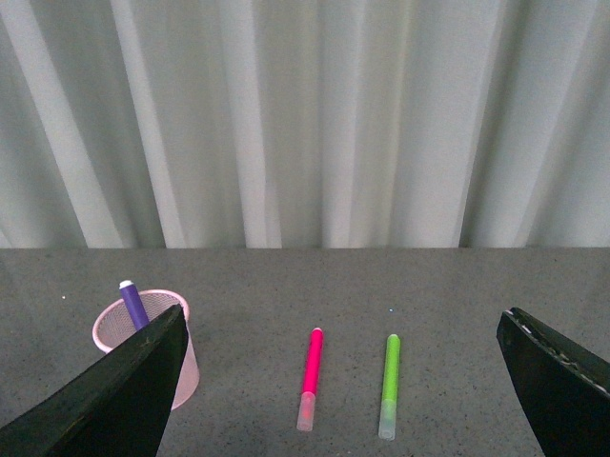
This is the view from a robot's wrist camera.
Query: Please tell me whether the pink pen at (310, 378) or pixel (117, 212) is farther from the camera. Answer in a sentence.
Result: It's pixel (117, 212).
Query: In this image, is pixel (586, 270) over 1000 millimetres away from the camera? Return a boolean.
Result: false
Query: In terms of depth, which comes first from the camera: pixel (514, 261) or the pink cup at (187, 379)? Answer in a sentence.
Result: I'd say the pink cup at (187, 379).
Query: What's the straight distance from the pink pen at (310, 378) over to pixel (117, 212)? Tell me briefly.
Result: About 455 millimetres apart.
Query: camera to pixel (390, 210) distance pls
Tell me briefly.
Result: 692 millimetres or so.
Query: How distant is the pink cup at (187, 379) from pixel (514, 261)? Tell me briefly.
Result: 530 millimetres or so.
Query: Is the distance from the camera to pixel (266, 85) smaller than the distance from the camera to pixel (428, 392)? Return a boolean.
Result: false
